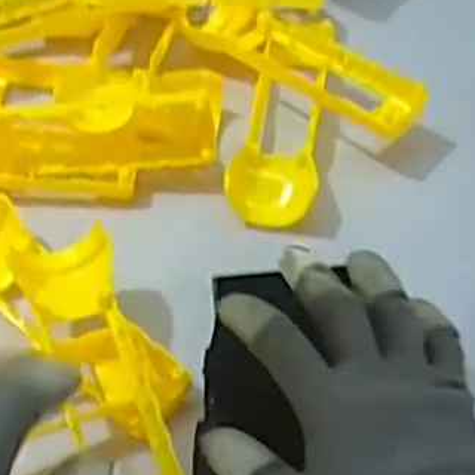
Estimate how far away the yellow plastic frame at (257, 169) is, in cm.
54.8
